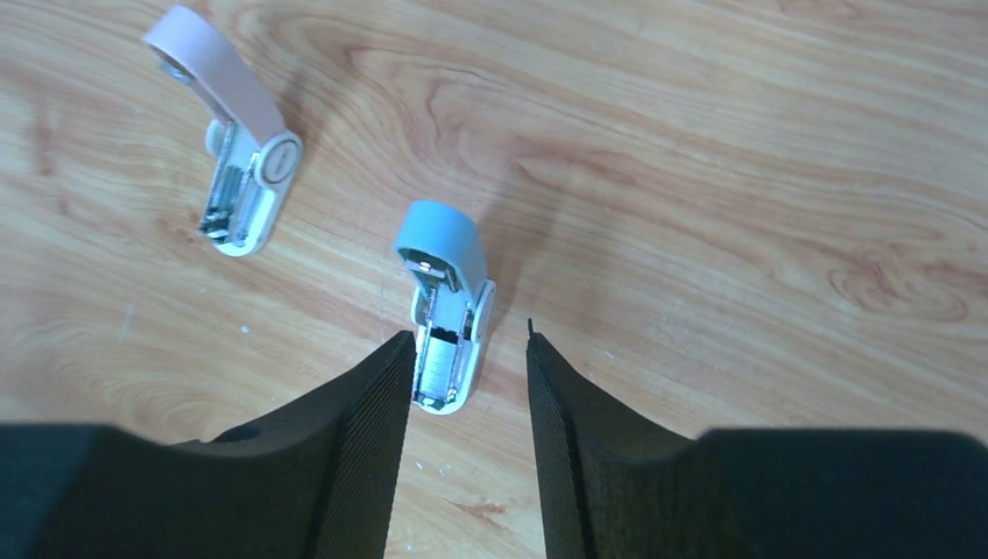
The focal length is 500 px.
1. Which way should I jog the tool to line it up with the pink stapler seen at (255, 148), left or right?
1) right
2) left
2)
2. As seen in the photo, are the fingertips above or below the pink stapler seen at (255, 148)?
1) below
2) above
1)
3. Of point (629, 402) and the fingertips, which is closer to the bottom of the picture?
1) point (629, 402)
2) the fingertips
1)
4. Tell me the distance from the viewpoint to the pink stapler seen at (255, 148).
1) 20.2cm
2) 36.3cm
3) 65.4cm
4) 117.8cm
1)
